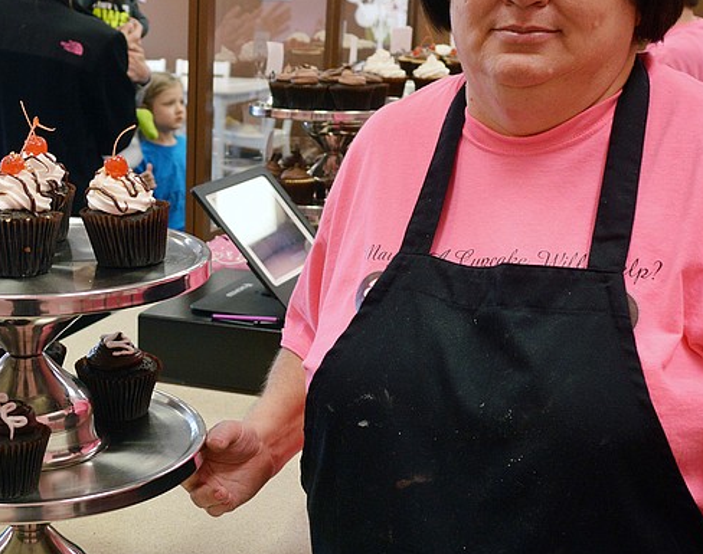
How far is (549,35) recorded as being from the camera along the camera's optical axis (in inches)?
51.2

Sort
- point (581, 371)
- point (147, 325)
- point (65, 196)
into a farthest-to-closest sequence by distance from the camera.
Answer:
point (147, 325)
point (65, 196)
point (581, 371)

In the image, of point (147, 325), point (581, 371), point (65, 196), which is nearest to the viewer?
point (581, 371)

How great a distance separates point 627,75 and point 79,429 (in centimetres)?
76

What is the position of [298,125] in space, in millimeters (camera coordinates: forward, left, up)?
(4088, 186, 537)

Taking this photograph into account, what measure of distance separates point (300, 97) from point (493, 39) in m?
2.00

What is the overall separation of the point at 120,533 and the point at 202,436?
0.87 ft

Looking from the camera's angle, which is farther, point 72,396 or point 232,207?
point 232,207

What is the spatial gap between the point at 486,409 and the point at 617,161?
31 centimetres

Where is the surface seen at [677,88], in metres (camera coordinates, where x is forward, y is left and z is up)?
(1.33, -0.38, 0.22)

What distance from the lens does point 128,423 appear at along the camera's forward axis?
4.65 feet

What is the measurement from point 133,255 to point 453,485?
44 centimetres

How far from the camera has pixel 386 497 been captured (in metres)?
1.27

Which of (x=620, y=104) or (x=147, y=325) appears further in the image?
(x=147, y=325)

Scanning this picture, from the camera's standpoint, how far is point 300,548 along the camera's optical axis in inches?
60.6

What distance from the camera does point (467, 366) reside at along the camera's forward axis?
123 cm

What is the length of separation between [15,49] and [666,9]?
100 inches

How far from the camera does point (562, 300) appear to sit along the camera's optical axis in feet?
3.99

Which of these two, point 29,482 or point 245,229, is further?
point 245,229

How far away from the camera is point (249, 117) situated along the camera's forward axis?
491 centimetres

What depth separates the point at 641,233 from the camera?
1.23m

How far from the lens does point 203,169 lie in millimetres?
3036

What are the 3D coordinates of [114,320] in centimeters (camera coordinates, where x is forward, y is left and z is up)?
(240, 49, -9)
